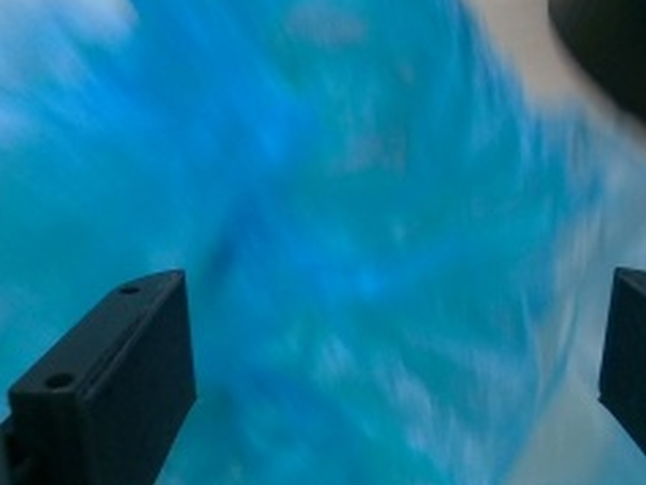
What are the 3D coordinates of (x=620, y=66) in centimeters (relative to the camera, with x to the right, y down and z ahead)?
(13.7, -8.1, 26.8)

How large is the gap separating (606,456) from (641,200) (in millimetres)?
124

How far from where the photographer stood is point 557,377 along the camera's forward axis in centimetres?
20.3

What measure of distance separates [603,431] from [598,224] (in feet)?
0.303

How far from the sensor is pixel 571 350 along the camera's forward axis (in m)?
0.209

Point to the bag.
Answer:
(361, 208)

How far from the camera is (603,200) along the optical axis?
25.4 centimetres

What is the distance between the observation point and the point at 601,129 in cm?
28.1

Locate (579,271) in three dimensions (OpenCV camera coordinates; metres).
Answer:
(0.102, 0.011, 0.230)

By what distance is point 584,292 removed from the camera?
0.738ft

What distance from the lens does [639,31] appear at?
25.5cm

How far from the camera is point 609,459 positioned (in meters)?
0.188

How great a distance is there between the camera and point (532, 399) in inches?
7.72
